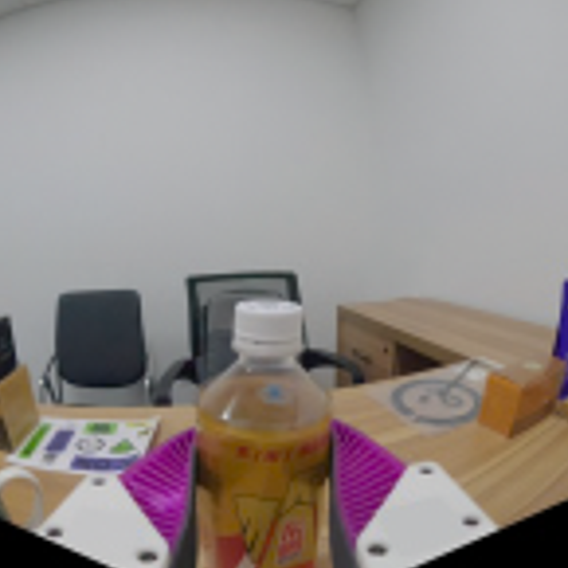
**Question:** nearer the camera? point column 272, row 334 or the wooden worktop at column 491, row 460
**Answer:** Point column 272, row 334.

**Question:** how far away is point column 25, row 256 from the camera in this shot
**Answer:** Around 1231 mm.

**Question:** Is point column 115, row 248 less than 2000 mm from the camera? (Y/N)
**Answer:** Y.

